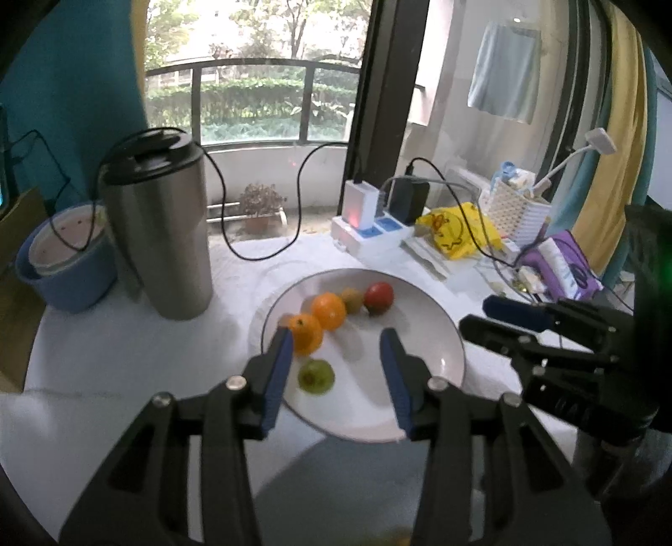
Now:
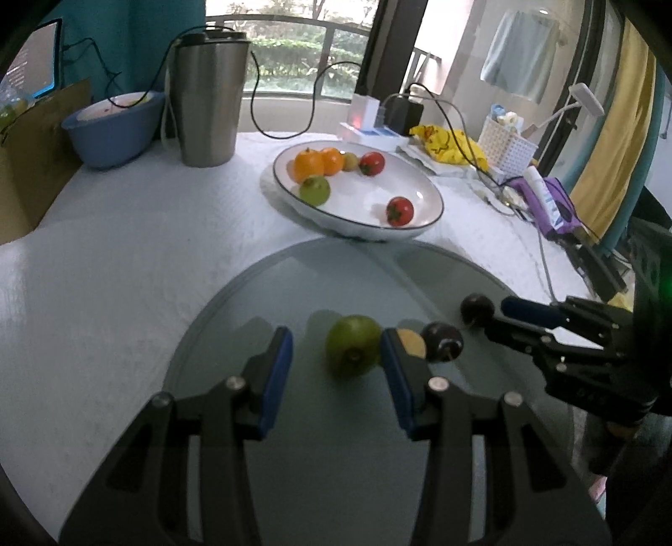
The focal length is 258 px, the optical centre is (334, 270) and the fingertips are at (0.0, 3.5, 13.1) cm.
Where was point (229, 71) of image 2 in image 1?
[181, 210]
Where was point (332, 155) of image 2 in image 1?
[331, 309]
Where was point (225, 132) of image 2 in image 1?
[195, 282]
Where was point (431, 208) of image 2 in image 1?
[454, 366]
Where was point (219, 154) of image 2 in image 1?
[194, 306]
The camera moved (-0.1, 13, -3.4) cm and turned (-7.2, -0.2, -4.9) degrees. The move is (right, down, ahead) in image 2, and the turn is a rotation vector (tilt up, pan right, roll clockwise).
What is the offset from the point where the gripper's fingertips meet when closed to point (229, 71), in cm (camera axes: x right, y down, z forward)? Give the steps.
Same point in image 1: (181, 210)
Lens distortion: too large to triangulate
Depth ~ 18.7 cm
Right of the camera ~ -10.6 cm
Down from the camera ~ -20.3 cm
Offset = (right, down, depth) - fingertips = (-10.6, -20.3, 18.7) - (0.0, 3.5, 13.1) = (-10.6, -23.8, 5.6) cm
Between the fingers? no
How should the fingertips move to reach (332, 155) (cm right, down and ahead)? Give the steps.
Same point in image 1: (331, 309)
Lens distortion: too large to triangulate
Depth ~ 25.8 cm
Right of the camera ~ -0.1 cm
Down from the camera ~ -12.5 cm
Offset = (right, down, depth) - fingertips = (-0.1, -12.5, 25.8) - (0.0, 3.5, 13.1) = (-0.1, -16.0, 12.7) cm
Between the fingers? no
